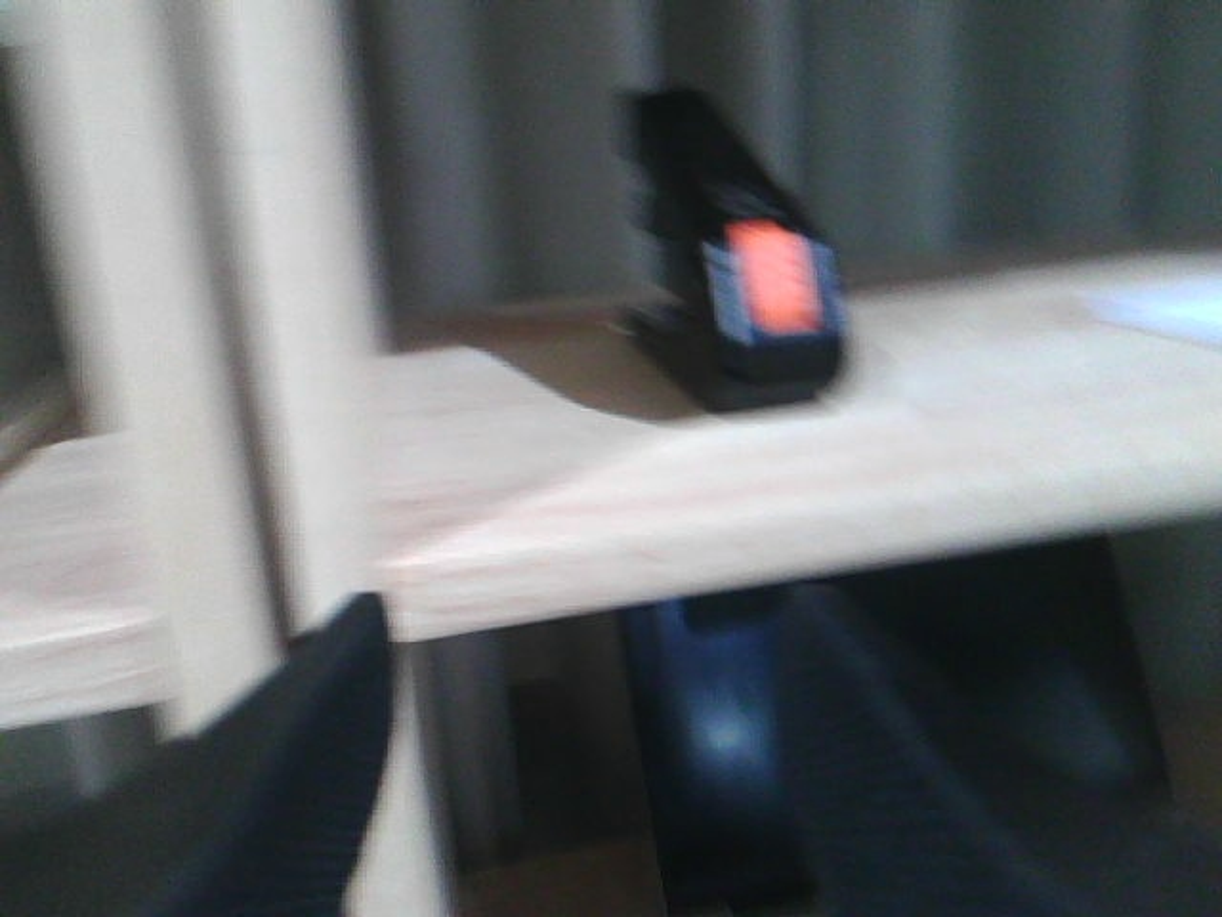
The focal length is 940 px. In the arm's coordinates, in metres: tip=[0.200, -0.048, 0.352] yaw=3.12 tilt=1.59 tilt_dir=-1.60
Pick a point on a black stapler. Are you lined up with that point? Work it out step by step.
Black stapler: pixel (753, 333)
Where the gripper would land if it went straight down: (608, 792)
Gap right in the image ≈ 0.048 m
Gap up in the image ≈ 0.147 m
Image right, in the arm's axes = (cos(yaw), sin(yaw)) = (cos(3.12), sin(3.12)) = (-1.000, 0.022)
Image up, in the arm's axes = (-sin(yaw), cos(yaw)) = (-0.022, -1.000)
Move = gap right × image right + gap up × image up = 0.048 × (-1.000, 0.022) + 0.147 × (-0.022, -1.000) = (-0.051, -0.146) m
Target = tip + move = (0.200, -0.048) + (-0.051, -0.146) = (0.149, -0.194) m
Distance to move = √((-0.051)² + (-0.146)²) = 0.155 m
Lined up (within 0.02 m)? 0.155 ≥ 0.02, so no
